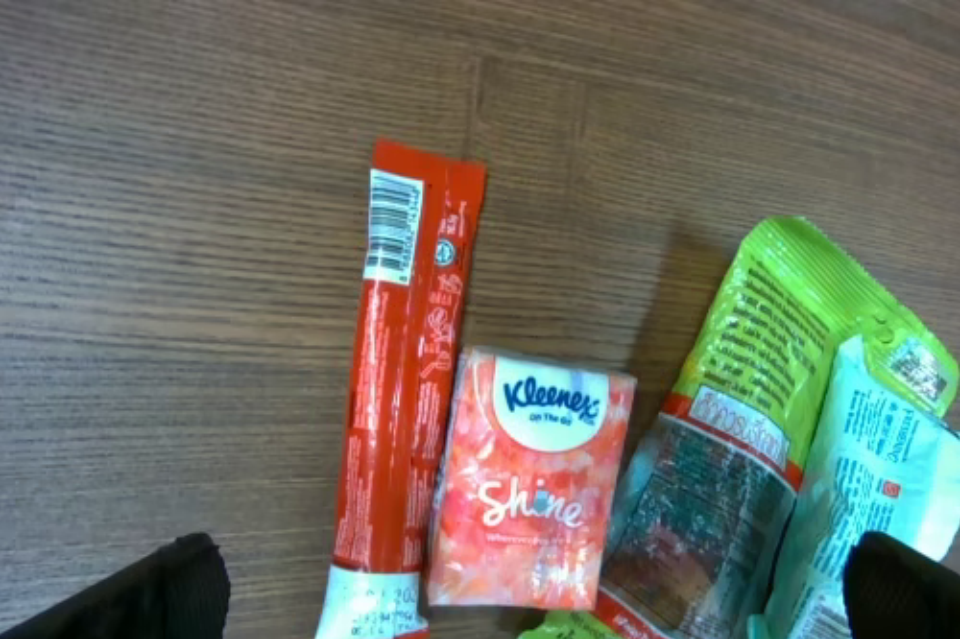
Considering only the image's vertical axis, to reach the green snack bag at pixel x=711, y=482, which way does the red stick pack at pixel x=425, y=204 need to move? Down
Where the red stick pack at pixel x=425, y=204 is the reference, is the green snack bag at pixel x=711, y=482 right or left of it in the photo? Right
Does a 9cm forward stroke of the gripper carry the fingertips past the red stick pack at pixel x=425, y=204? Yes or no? No
